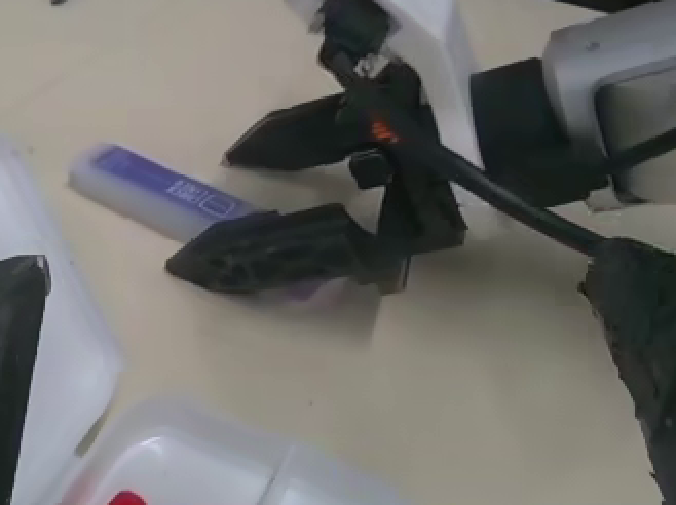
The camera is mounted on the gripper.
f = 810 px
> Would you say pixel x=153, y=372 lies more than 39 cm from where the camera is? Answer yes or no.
No
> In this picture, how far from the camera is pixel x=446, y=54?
23.5 cm
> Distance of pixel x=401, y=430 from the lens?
25.2 cm
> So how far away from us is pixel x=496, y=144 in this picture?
25.2 cm
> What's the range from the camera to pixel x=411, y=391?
26.5 cm
